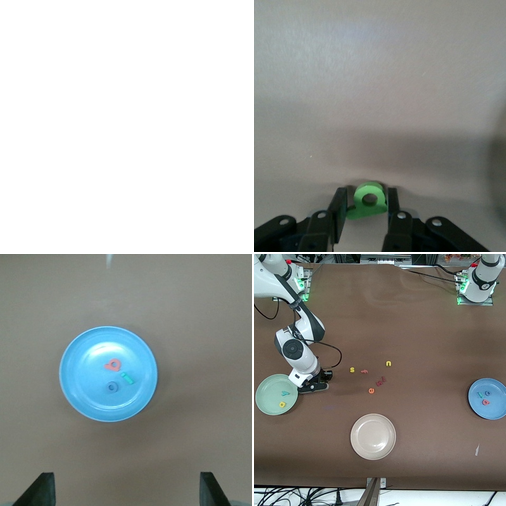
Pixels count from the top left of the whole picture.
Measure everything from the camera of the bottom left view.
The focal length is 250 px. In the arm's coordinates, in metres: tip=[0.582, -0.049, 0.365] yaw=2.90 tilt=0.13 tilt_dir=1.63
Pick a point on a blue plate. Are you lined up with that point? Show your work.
Blue plate: at (82, 396)
Going straight down, the gripper lands at: (132, 377)
Error right in the image ≈ -0.108 m
Error up in the image ≈ -0.036 m
Image right, in the arm's axes = (cos(yaw), sin(yaw)) = (cos(2.90), sin(2.90)) = (-0.971, 0.239)
Image up, in the arm's axes = (-sin(yaw), cos(yaw)) = (-0.239, -0.971)
Move = error right * image right + error up * image up = -0.108 * (-0.971, 0.239) + (-0.036) * (-0.239, -0.971) = (0.113, 0.009) m
New position = tip + move = (0.582, -0.049) + (0.113, 0.009) = (0.695, -0.040) m
Length of the move = sqrt(0.113^2 + 0.009^2) = 0.113 m
Lined up (within 0.02 m)? 0.113 >= 0.02, so no
